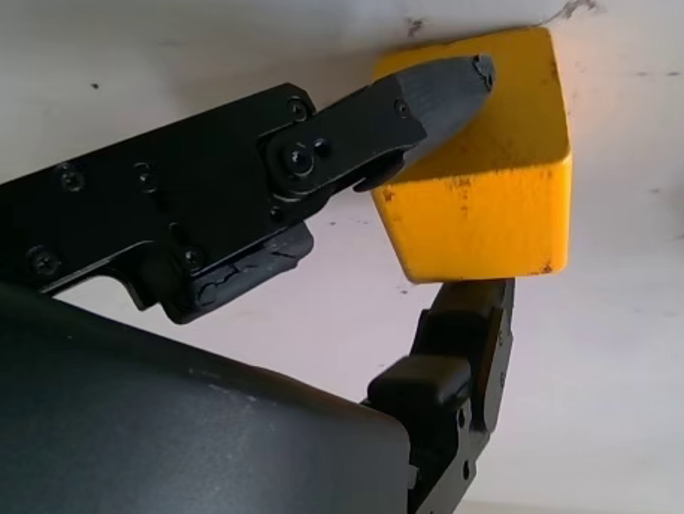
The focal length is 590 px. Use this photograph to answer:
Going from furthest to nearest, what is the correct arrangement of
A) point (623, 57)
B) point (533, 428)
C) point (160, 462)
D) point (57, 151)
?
1. point (533, 428)
2. point (57, 151)
3. point (623, 57)
4. point (160, 462)

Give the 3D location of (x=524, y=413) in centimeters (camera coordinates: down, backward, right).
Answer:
(10.1, -37.1, 11.8)

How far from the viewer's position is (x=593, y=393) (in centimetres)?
33.6

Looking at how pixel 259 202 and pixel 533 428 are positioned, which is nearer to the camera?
pixel 259 202

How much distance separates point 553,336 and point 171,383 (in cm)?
26.1

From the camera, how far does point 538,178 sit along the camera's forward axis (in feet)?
0.409

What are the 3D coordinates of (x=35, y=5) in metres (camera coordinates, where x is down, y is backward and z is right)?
(-0.073, -0.174, -0.089)

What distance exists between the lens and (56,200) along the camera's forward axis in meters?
0.077

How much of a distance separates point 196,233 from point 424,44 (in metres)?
0.107

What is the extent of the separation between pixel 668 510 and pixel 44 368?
1.860 ft

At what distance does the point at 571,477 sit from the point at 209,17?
1.427 ft

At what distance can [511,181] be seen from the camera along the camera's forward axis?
4.93 inches

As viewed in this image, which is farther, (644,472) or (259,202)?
(644,472)

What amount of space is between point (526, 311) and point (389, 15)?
0.164m

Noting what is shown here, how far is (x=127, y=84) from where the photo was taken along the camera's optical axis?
0.634 ft

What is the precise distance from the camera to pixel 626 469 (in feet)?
1.399

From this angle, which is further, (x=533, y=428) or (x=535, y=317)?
(x=533, y=428)

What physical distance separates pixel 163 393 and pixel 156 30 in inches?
5.68

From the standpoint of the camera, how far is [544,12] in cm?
15.2

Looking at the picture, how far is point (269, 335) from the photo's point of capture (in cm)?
33.4

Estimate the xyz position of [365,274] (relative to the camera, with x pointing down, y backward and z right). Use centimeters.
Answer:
(0.8, -26.9, 1.1)

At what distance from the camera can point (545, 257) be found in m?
0.140

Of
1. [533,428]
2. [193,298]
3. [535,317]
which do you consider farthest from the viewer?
[533,428]
